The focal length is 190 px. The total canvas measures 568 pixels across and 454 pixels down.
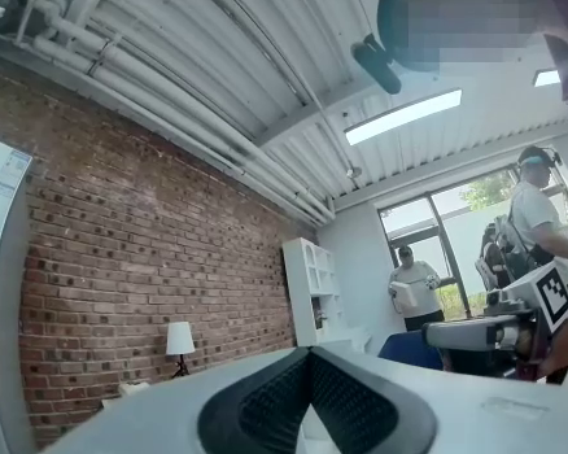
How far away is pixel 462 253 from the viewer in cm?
234.6

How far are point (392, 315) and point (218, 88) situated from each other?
3.383m

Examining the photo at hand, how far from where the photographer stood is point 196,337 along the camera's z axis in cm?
111.8

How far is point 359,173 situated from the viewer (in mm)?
2203

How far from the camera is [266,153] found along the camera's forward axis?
2190mm

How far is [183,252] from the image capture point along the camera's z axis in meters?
1.312

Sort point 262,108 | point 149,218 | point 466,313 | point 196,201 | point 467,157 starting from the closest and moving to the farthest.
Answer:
point 149,218 → point 196,201 → point 262,108 → point 466,313 → point 467,157

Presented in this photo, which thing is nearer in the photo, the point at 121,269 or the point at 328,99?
the point at 121,269

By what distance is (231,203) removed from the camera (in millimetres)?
1936

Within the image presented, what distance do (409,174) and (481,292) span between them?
220.2 cm

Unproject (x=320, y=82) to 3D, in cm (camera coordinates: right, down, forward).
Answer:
(31.4, -136.4, 163.6)

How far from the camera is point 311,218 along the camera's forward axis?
3199mm

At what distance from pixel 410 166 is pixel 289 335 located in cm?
305.9

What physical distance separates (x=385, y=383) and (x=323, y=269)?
2.527 metres

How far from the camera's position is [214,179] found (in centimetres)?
186.0

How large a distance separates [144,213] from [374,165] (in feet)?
9.414

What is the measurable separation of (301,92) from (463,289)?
3.384 m

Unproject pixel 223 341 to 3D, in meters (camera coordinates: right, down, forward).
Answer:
(-0.460, 0.826, 1.260)

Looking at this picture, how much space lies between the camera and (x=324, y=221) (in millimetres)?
3294

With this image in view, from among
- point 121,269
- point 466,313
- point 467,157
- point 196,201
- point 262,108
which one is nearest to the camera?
point 121,269

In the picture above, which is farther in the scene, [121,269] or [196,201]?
[196,201]

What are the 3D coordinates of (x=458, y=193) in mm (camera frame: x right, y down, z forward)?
(2931, -671, 2623)

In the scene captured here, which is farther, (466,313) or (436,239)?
(436,239)
